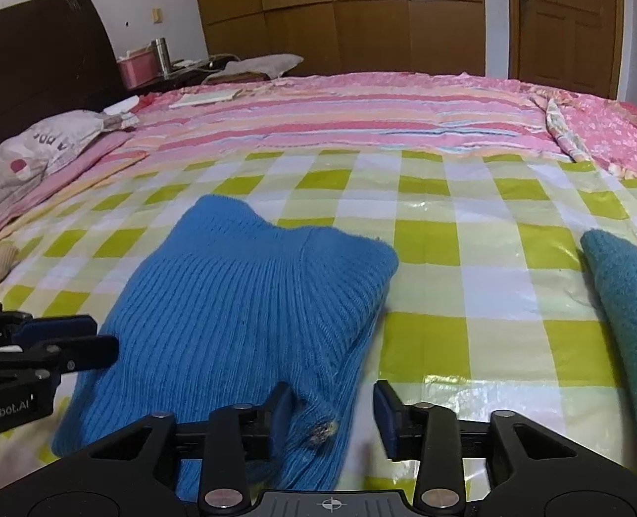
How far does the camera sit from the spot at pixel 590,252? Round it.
About 24 centimetres from the camera.
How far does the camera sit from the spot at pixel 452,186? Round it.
About 39 centimetres from the camera.
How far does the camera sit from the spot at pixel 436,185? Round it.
About 39 centimetres from the camera.
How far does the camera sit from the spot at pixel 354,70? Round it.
About 200 centimetres from the camera.
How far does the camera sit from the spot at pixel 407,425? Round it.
About 9 centimetres from the camera.
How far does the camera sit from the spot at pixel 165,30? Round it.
About 169 centimetres from the camera.
